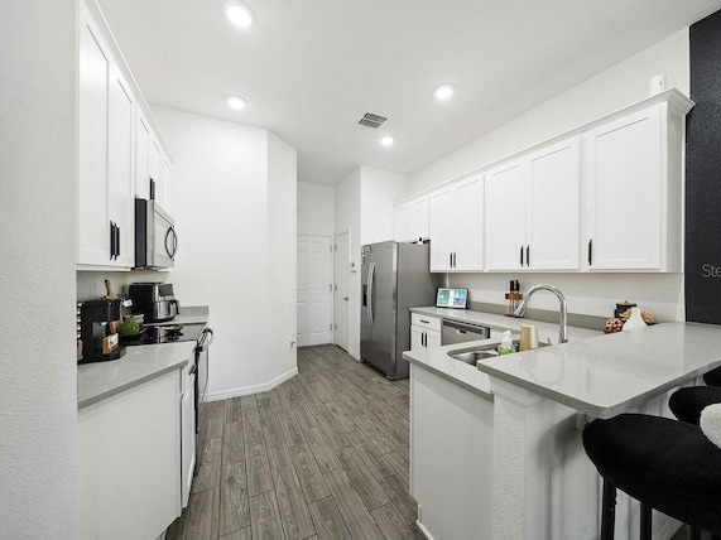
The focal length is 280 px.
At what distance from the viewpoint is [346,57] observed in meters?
2.13

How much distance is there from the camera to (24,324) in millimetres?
627

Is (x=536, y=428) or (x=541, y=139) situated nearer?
(x=536, y=428)

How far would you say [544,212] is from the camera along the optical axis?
2.34m

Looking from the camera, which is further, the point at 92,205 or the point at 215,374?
the point at 215,374

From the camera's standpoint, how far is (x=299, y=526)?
1494 mm

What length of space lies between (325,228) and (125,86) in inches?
146

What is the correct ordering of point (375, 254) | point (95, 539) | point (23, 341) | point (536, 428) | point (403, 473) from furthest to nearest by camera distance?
point (375, 254), point (403, 473), point (95, 539), point (536, 428), point (23, 341)

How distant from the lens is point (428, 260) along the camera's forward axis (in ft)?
12.4

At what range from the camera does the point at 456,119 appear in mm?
2946

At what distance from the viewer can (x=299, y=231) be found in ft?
16.7

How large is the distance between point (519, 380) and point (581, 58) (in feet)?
8.45

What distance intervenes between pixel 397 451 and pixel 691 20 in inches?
137

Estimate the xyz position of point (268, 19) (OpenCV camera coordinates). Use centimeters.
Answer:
(-57, -159, 182)

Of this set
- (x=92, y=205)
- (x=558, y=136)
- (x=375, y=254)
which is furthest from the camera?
(x=375, y=254)

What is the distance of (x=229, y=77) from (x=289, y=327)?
2683 millimetres

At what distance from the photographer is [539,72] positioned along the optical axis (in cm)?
221

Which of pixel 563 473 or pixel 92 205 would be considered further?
pixel 92 205

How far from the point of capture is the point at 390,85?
2.44 meters

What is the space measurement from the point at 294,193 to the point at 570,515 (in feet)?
12.2

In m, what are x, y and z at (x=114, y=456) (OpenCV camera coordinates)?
(-0.94, 0.71, 1.13)

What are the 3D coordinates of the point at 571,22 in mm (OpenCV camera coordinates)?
(1357, -1587, 1738)

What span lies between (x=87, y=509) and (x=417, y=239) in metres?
3.67
